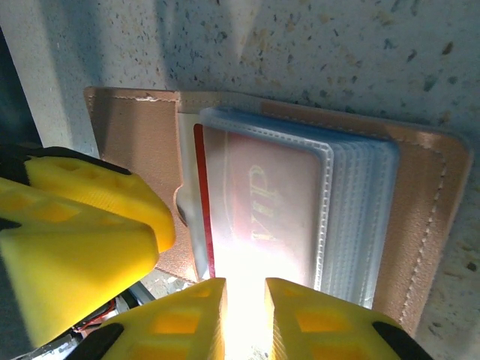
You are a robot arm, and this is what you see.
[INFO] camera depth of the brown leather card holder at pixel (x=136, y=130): 16.1 centimetres
